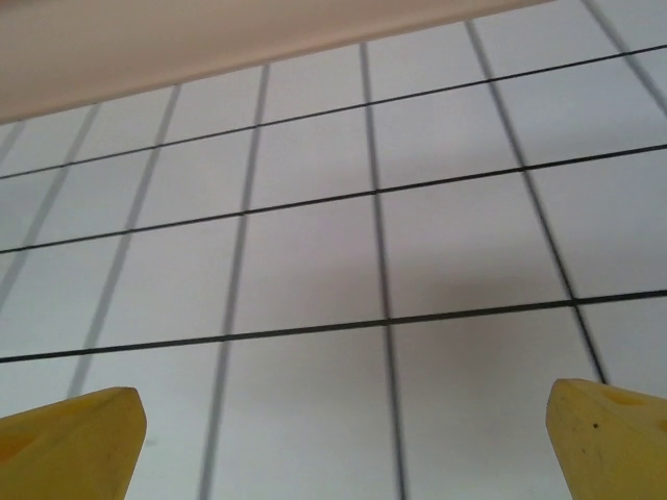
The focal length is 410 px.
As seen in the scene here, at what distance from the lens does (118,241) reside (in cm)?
32.4

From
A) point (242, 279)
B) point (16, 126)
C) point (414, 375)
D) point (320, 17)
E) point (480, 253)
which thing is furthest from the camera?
point (16, 126)

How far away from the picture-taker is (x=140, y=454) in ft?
0.74

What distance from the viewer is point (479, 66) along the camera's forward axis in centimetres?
34.4

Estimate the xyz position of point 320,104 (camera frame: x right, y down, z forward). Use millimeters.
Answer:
(-11, -132, 363)

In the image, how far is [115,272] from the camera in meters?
0.31

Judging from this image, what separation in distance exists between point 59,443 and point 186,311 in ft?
0.69

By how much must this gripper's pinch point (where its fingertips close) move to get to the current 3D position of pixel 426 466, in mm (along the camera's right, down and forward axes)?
(42, 65, 98)

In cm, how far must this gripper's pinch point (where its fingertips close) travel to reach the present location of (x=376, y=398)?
12.9

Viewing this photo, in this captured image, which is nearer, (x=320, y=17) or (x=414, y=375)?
(x=414, y=375)

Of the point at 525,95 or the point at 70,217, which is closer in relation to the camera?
the point at 525,95

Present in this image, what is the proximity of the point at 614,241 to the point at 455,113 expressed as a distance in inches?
5.85

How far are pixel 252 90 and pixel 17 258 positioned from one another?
25.5 cm

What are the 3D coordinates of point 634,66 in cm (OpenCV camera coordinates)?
(22.4, -14.0, 30.4)

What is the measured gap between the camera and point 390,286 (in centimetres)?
24.8

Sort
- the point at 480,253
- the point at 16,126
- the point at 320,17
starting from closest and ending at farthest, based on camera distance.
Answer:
1. the point at 480,253
2. the point at 320,17
3. the point at 16,126

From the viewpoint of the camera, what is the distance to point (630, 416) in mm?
71

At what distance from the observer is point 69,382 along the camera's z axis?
10.28 inches

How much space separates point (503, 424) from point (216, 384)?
0.15 metres

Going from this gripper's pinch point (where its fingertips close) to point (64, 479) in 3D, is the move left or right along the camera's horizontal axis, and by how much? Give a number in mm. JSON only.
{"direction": "left", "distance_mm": 47}

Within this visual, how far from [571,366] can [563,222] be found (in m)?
0.09

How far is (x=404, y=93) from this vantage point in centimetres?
34.6

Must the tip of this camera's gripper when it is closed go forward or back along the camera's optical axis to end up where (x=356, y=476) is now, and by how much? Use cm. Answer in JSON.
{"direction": "forward", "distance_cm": 10.3}

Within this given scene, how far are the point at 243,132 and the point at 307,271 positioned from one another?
0.17 metres

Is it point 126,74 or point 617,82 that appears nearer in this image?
point 617,82

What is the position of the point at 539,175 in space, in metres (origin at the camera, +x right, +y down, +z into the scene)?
(0.135, -0.052, 0.268)

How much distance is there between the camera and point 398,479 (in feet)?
0.63
